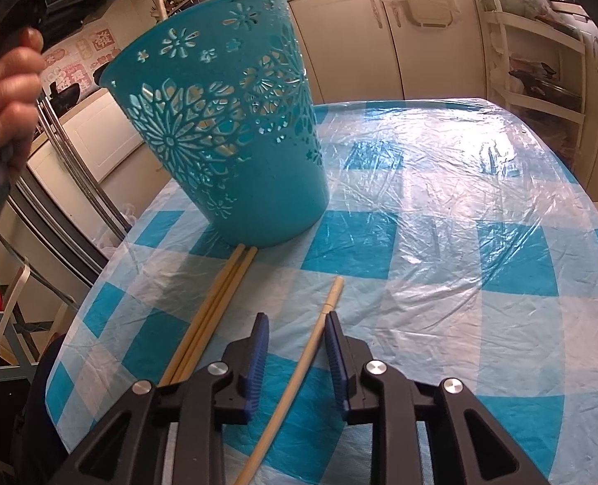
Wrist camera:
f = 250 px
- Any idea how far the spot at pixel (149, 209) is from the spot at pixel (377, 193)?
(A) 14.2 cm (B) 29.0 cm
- B
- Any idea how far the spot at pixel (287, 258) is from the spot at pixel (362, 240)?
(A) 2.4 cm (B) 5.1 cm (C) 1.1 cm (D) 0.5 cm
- B
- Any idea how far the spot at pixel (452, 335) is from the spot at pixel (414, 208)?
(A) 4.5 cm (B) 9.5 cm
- B
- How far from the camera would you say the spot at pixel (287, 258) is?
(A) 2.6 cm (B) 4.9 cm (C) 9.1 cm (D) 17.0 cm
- D
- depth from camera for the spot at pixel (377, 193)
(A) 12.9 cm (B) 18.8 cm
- B
